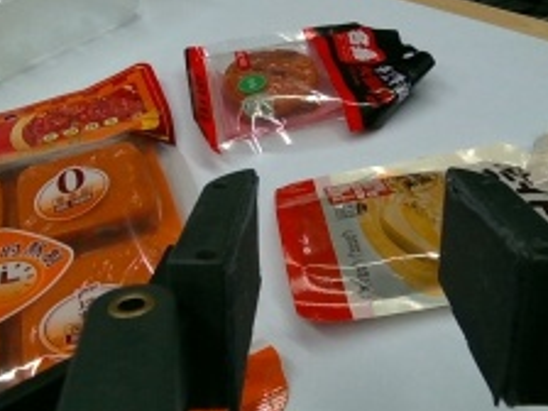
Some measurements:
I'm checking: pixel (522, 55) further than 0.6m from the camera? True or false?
False.
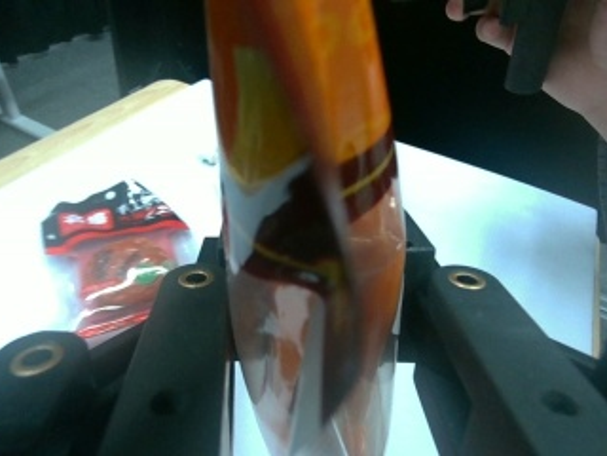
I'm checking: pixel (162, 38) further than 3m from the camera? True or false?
False.
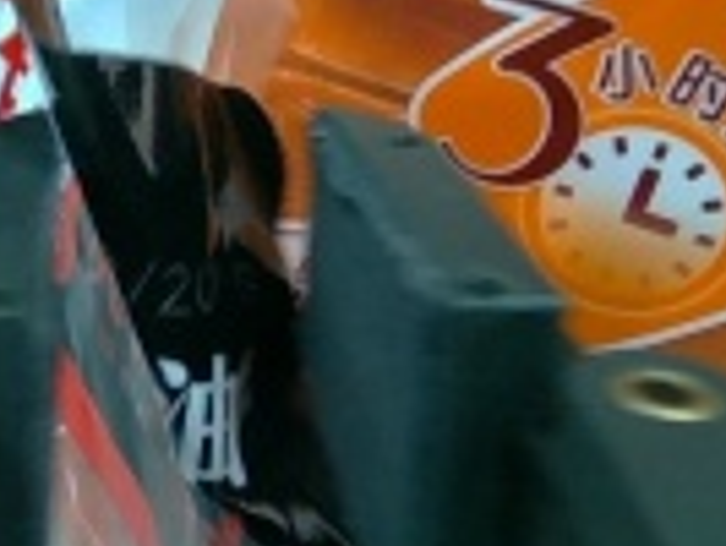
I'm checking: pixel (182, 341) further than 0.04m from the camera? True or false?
True.
